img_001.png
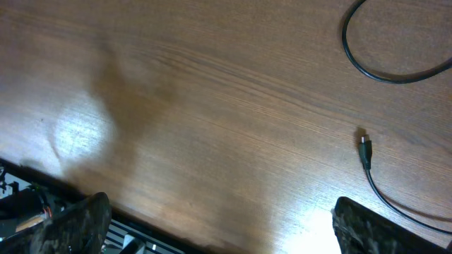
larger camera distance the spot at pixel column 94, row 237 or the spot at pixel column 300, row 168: the spot at pixel column 300, row 168
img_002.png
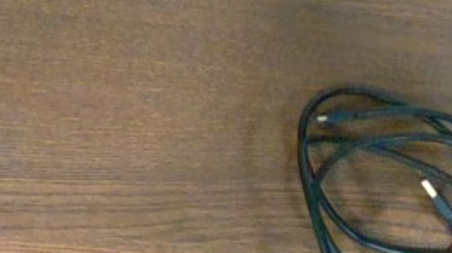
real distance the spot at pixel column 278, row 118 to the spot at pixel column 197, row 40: 77 mm
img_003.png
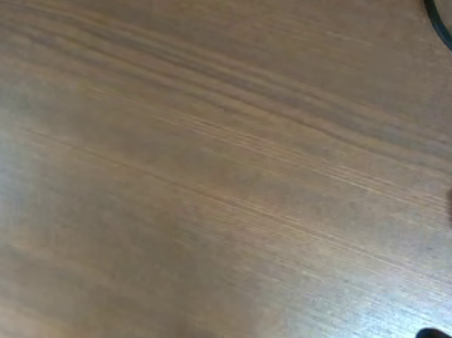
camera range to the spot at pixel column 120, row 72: 381 mm
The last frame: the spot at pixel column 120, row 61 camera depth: 380 mm
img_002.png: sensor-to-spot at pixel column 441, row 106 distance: 404 mm
